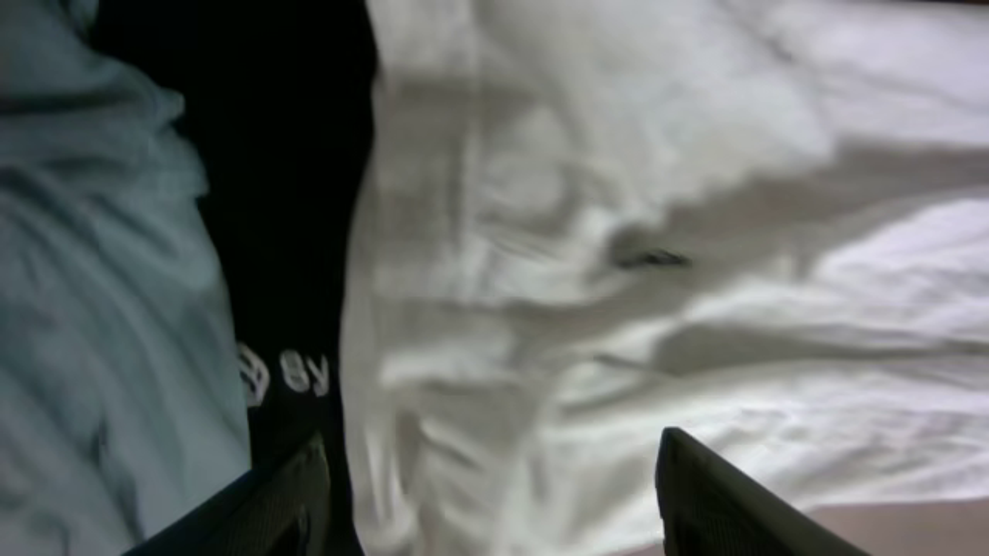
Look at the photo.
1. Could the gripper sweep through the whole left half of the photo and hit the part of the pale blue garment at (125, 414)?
yes
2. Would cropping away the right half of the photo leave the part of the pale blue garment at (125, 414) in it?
yes
